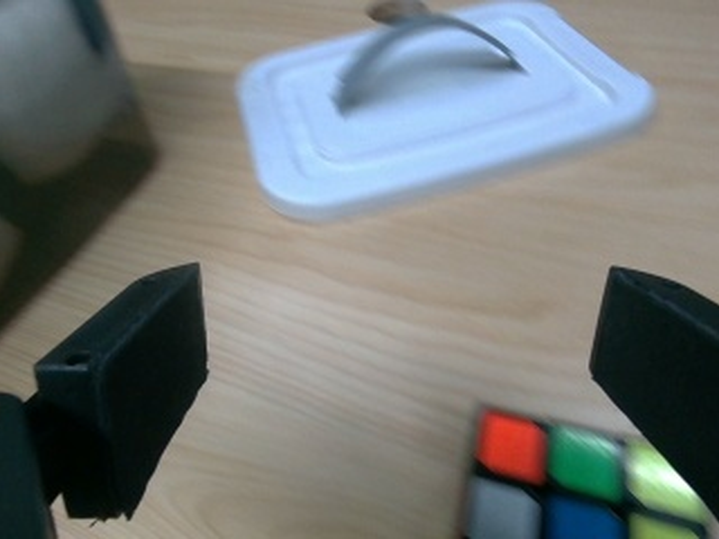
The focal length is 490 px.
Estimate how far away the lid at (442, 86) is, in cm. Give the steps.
True size ≈ 24.2 cm
Opposite edges: (249, 140), (594, 45)
Size in pixels = √((594 − 249)² + (140 − 45)²) = 358 px
Distance = focal length × true size ÷ size in pixels = 490 × 24.2 ÷ 358 = 33.1 cm
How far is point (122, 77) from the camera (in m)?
0.28
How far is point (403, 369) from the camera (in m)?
0.21
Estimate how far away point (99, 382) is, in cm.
6.3
